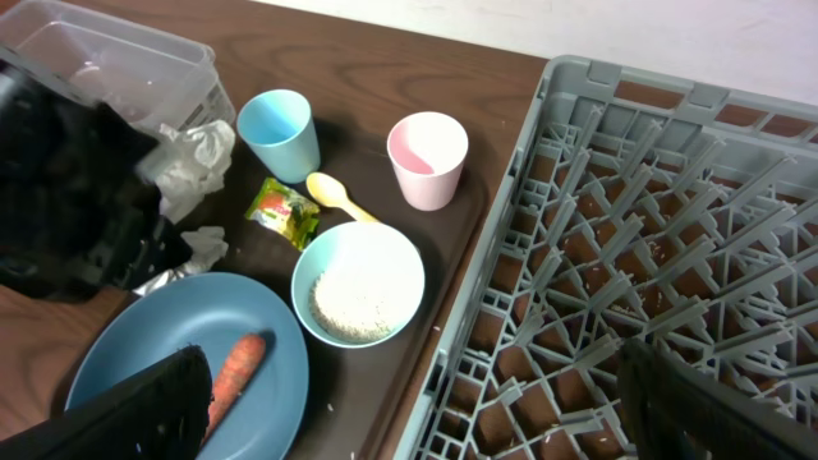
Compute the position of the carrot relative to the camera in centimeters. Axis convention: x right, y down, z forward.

(-14.1, 11.4, 36.8)

